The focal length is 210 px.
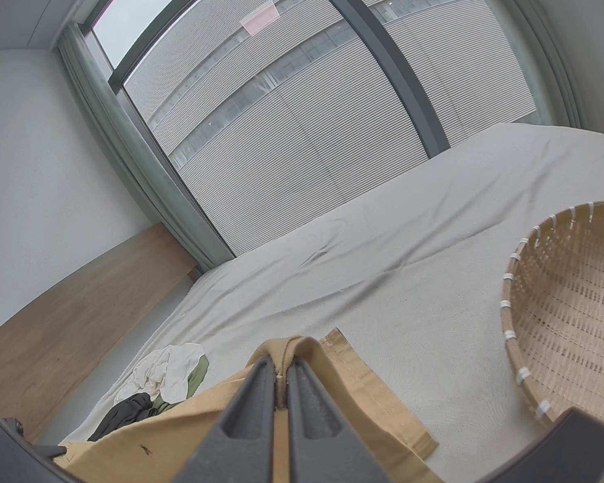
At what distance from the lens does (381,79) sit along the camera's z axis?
0.909 m

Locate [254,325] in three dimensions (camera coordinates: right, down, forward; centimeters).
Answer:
(-11.6, 20.9, 49.7)

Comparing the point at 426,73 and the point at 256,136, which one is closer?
the point at 426,73

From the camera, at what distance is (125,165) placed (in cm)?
105.0

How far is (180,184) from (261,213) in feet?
1.877

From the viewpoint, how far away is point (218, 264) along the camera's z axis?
1303mm

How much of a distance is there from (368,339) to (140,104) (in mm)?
1822

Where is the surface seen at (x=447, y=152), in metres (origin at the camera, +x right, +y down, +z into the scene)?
(0.649, -0.387, 0.802)

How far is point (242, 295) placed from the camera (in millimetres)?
696

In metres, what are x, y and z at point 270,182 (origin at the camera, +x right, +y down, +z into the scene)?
(-0.175, -0.338, 1.178)

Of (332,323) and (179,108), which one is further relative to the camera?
(179,108)

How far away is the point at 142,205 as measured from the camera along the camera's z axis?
118.6cm

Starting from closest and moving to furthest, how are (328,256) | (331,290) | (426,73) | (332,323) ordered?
(332,323)
(331,290)
(328,256)
(426,73)

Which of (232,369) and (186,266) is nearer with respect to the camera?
(232,369)

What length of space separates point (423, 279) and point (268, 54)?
1.273 m

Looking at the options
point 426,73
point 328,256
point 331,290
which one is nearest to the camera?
point 331,290

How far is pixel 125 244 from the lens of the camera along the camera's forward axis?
94.5cm

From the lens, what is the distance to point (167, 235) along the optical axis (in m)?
1.222

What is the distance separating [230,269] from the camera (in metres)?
1.065

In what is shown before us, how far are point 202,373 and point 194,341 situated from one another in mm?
178

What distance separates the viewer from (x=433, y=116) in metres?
0.838

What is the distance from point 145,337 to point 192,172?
3.351 ft

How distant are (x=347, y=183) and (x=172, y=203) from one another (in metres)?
1.029
